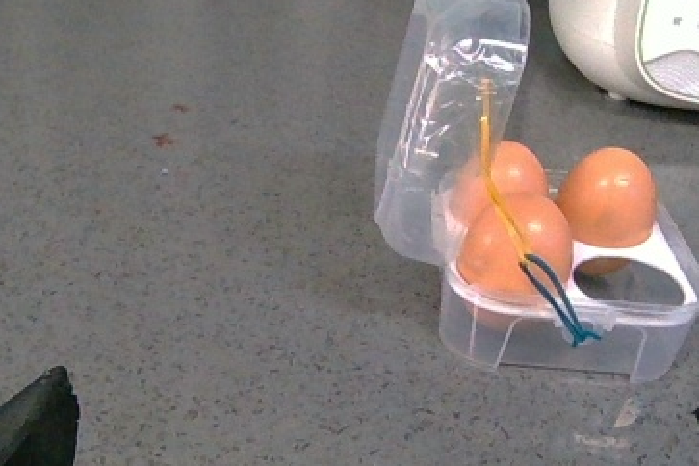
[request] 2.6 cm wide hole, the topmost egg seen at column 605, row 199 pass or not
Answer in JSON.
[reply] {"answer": false}
